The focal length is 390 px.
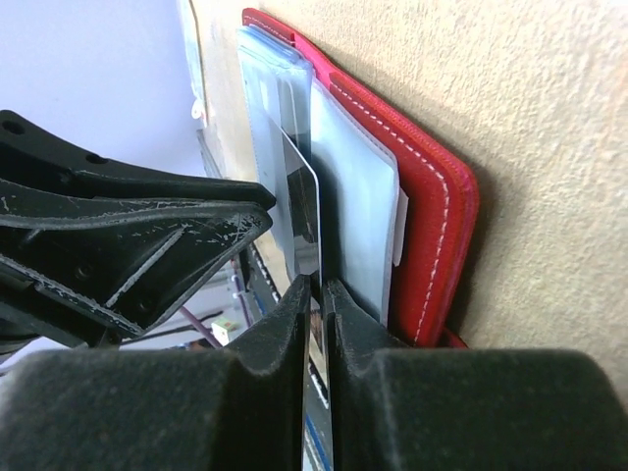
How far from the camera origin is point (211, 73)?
37.0 centimetres

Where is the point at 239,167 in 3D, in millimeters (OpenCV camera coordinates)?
(-71, -65, 339)

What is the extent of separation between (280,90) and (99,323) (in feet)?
0.431

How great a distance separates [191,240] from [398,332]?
102 millimetres

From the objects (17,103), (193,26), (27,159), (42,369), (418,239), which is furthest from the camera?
(17,103)

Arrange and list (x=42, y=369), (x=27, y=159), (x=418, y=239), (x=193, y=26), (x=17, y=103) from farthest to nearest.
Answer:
(x=17, y=103), (x=193, y=26), (x=27, y=159), (x=418, y=239), (x=42, y=369)

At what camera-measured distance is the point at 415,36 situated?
2.94 inches

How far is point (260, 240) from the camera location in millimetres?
330

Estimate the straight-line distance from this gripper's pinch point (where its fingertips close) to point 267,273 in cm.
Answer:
18.9

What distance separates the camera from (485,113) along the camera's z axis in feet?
0.206

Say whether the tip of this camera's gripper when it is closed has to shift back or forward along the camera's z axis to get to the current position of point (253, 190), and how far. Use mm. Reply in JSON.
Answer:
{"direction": "forward", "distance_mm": 23}

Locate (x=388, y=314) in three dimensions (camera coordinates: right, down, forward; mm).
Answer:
(18, 20, 103)

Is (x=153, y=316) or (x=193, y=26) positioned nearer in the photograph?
(x=153, y=316)

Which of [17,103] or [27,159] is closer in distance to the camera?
[27,159]

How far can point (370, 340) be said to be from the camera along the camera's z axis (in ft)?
0.272

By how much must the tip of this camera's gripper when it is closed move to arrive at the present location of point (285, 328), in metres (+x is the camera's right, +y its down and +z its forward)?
(-0.007, 0.005, -0.059)

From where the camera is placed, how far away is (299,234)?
0.156m

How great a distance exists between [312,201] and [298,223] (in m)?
0.024

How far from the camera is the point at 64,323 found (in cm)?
16.4

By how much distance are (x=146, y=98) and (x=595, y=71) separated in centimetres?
71.3

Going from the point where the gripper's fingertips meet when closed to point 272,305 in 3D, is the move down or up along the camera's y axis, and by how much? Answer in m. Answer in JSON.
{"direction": "down", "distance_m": 0.040}

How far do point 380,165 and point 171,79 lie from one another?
0.668 meters

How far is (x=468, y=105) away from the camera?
66mm

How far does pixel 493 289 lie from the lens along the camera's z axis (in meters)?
0.071

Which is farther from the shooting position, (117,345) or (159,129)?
(159,129)

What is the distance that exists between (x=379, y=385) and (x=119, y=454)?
23 millimetres

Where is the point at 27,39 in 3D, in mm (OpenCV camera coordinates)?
(-422, -290, 550)
